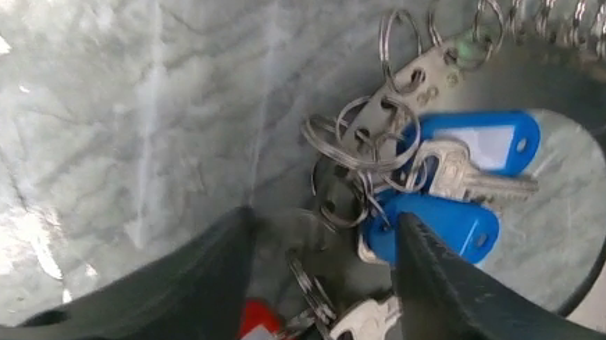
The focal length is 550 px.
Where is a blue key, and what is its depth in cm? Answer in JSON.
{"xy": [502, 139], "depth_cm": 16.6}
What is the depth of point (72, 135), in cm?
13.3
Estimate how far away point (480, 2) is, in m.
0.157
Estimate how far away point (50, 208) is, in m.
0.136
